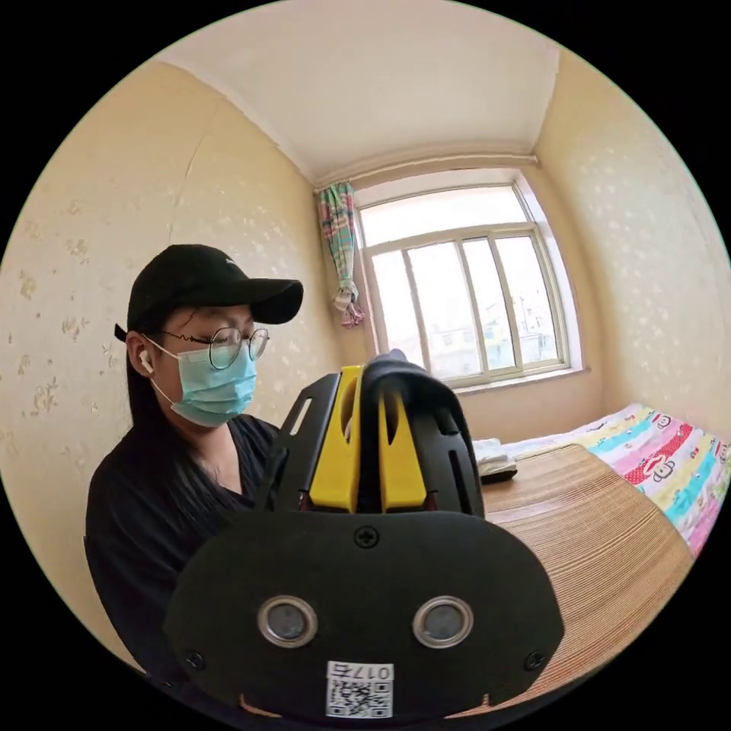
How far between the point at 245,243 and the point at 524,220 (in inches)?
94.90

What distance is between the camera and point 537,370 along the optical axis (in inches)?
58.80

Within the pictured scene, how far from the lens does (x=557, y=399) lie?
134.5cm

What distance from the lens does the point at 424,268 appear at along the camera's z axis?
1.760 m

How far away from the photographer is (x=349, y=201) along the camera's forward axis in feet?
5.096

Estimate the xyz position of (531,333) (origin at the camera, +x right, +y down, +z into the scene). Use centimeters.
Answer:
(145.8, -36.2, 153.5)

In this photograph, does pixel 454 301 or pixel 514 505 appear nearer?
pixel 514 505

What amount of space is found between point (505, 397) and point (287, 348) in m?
1.640

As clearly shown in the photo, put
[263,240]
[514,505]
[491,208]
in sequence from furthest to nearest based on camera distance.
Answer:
[491,208]
[263,240]
[514,505]

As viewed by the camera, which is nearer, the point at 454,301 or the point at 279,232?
the point at 279,232

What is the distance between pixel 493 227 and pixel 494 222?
0.078m

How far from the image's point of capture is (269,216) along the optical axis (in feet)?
3.497

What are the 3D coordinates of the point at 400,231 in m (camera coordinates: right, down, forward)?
(0.338, -1.389, 1.791)

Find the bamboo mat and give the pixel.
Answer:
[601, 525]

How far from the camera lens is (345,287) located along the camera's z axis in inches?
63.17

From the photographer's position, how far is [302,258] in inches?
55.53

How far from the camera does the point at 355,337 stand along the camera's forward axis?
1798 mm

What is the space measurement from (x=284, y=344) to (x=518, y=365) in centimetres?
183.7
